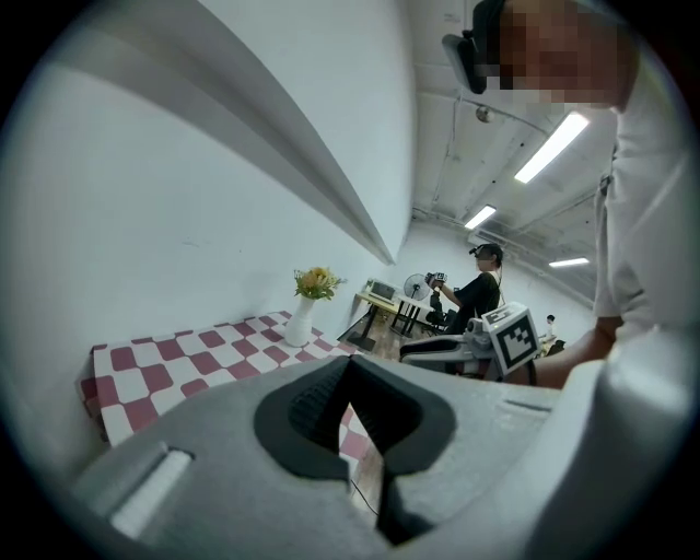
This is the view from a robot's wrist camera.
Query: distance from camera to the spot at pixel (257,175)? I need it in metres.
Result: I'd estimate 0.46 metres.
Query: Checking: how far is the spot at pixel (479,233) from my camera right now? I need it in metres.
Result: Roughly 3.49 metres from the viewpoint.
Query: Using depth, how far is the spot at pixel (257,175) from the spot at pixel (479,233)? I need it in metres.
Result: My estimate is 4.77 metres.
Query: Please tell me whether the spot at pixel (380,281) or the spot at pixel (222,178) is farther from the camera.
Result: Probably the spot at pixel (380,281).
